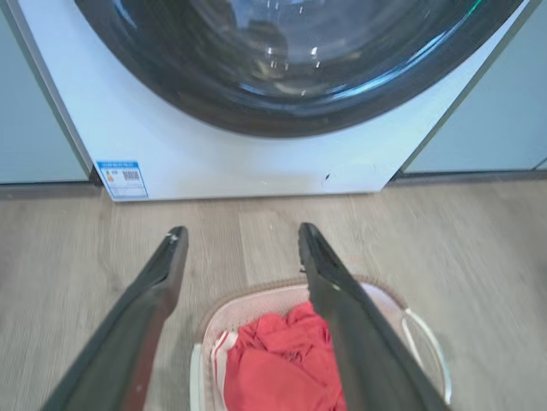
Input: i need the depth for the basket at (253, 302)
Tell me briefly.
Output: Roughly 16 inches.
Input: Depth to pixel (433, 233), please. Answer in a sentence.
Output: I'd estimate 27 inches.
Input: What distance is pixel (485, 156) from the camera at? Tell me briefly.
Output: Estimated at 27 inches.
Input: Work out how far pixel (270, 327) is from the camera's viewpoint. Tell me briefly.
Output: Somewhere near 17 inches.
